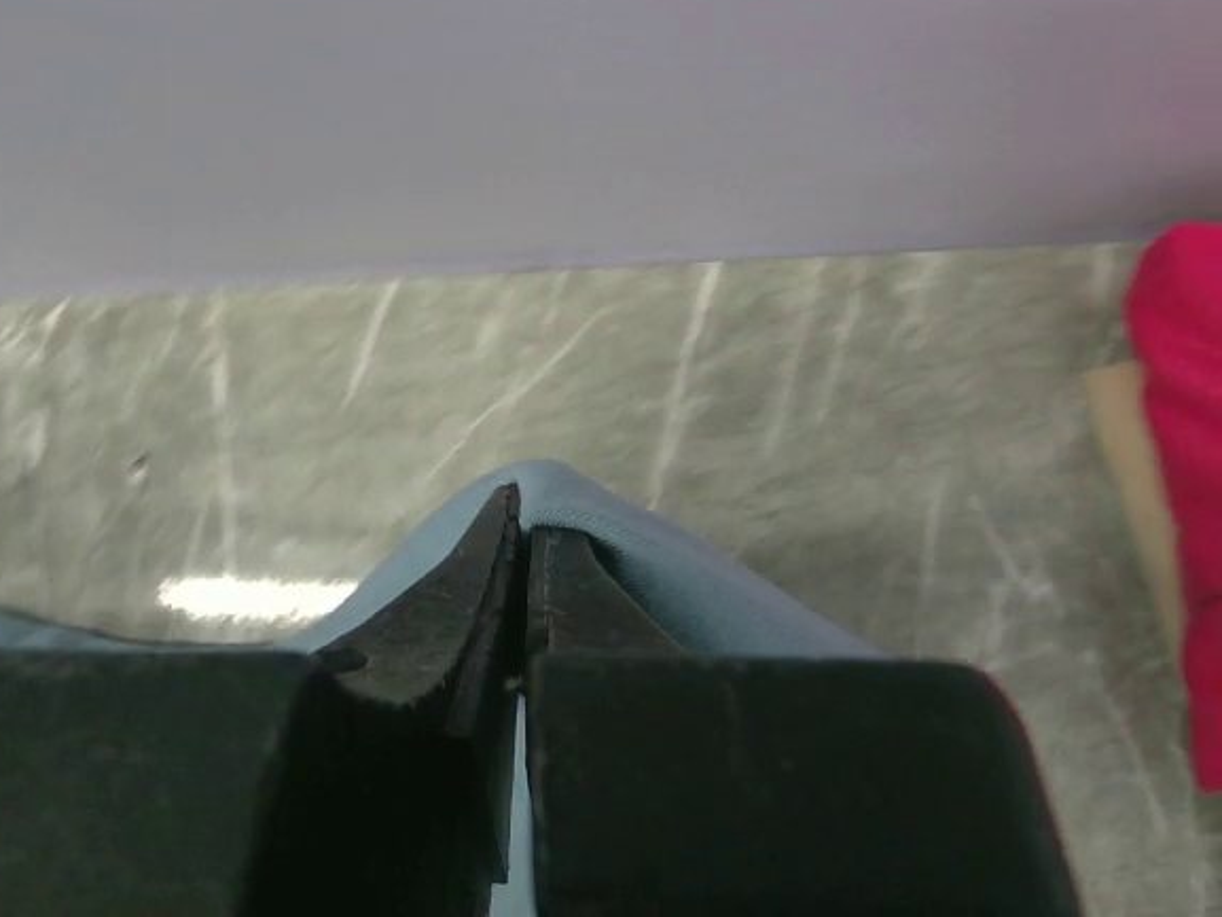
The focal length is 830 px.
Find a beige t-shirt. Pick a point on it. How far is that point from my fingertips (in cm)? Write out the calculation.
Where the fingertips would meet: pixel (531, 508), depth ≈ 14.9 cm
Beige t-shirt: pixel (1131, 483), depth ≈ 31.4 cm
Forward = object depth - fingertip depth = 31.4 - 14.9 = 16.5 cm
Right of the fingertips ≈ 22.3 cm
Down from the fingertips ≈ 1.1 cm
Distance = √(forward² + right² + down²) = √(16.5² + 22.3² + 1.1²) = 27.8 cm
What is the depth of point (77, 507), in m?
0.397
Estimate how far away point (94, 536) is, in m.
0.392
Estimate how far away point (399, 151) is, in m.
0.294
